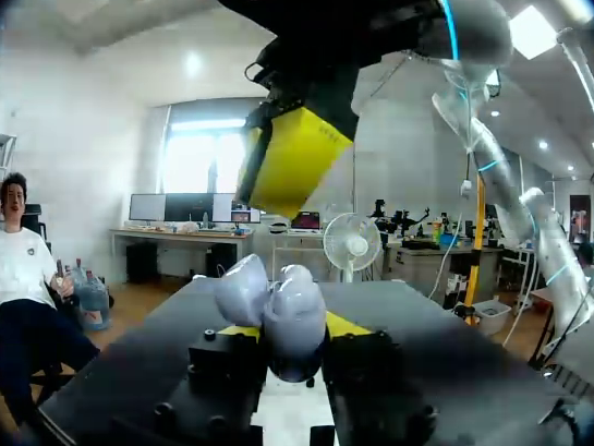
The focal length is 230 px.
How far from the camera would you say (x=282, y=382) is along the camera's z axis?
23.7cm

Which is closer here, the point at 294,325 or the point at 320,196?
the point at 294,325

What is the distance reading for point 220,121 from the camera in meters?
2.807

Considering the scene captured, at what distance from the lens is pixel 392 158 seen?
2.804 m

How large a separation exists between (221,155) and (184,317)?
285.0 cm

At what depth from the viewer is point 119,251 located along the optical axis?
2236mm

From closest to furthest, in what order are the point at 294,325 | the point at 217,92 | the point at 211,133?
the point at 294,325 → the point at 217,92 → the point at 211,133

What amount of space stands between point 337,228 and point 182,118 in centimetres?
285.6

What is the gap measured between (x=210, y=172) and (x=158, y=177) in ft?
2.586

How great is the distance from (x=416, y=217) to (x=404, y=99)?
5.680 ft

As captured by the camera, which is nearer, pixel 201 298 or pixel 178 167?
pixel 201 298

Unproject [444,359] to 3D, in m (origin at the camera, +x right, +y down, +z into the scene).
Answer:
(0.233, 0.213, 0.258)

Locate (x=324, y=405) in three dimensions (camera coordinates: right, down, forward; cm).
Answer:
(3.1, 20.3, 19.5)

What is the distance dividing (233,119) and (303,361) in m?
3.205

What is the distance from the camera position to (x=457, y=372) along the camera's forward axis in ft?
0.712

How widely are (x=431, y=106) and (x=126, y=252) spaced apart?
4.793m

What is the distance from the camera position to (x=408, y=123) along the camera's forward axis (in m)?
2.767

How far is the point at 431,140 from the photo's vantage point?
108.78 inches

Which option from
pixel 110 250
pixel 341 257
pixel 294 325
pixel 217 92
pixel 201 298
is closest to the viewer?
pixel 294 325

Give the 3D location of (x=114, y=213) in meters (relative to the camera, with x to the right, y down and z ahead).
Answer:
(-2.229, -0.130, 2.163)

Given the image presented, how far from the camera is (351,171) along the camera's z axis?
2.848 m

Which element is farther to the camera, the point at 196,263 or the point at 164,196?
the point at 196,263

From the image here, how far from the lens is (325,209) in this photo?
2869 millimetres
